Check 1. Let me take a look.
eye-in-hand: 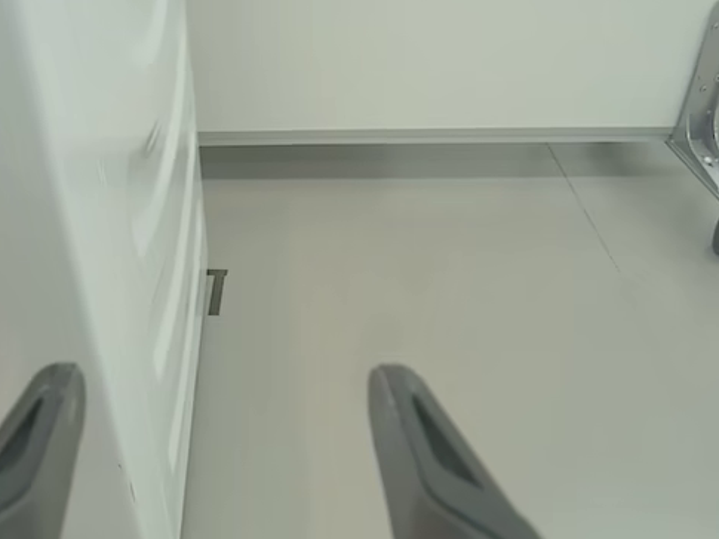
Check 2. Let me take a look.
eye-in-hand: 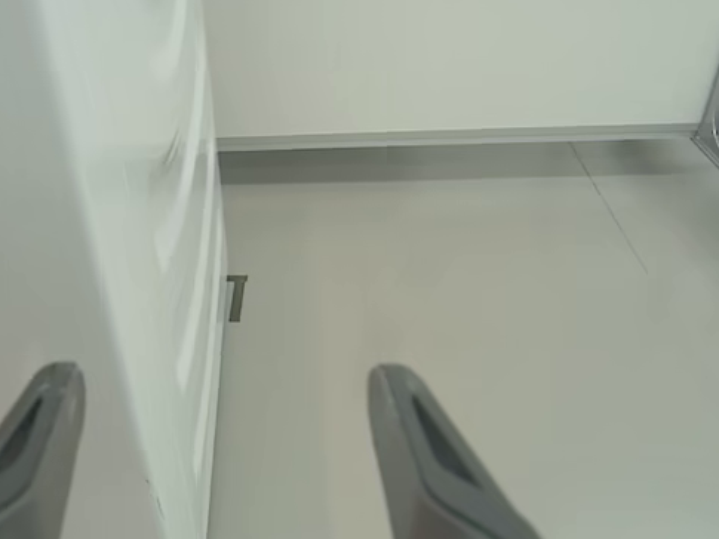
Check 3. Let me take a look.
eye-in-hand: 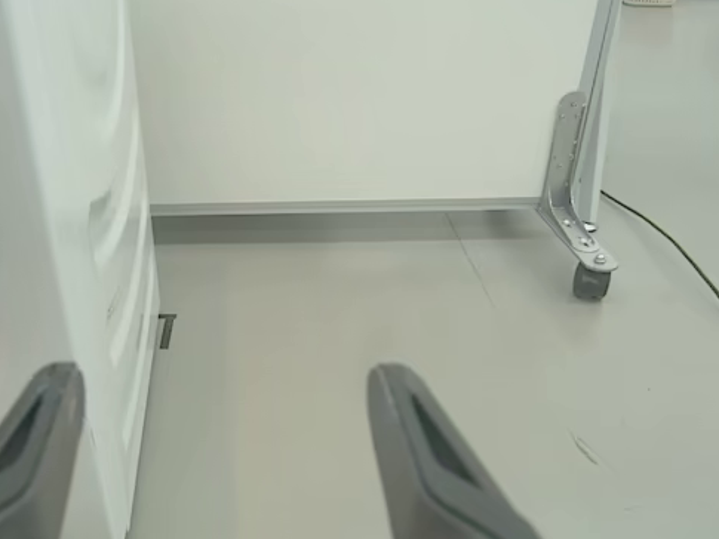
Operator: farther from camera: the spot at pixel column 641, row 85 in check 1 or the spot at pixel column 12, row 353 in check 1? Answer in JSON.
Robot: {"value": "spot at pixel column 641, row 85 in check 1"}
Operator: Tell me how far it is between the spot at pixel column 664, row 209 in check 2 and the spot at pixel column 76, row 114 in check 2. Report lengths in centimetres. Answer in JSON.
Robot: {"value_cm": 83.7}
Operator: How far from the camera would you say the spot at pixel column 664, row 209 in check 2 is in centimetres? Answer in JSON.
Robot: {"value_cm": 94.6}
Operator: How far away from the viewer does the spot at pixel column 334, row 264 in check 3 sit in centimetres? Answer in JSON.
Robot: {"value_cm": 110.4}
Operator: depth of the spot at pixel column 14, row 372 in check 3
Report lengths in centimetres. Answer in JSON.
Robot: {"value_cm": 42.6}
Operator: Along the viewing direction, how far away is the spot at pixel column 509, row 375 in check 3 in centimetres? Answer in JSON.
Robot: {"value_cm": 87.1}
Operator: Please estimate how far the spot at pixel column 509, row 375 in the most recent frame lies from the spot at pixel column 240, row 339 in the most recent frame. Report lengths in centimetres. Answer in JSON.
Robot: {"value_cm": 31.9}
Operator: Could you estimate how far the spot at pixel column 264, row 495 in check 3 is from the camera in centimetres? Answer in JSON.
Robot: {"value_cm": 66.4}
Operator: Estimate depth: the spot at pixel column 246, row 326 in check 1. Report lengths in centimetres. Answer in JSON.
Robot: {"value_cm": 73.4}
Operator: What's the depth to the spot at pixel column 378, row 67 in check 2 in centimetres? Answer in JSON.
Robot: {"value_cm": 86.7}
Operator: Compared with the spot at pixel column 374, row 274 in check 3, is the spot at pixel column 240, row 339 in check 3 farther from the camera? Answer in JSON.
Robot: {"value": false}
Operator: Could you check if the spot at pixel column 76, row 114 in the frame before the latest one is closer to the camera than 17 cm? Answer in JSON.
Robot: {"value": false}
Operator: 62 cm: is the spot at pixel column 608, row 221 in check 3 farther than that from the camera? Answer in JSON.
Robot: {"value": true}
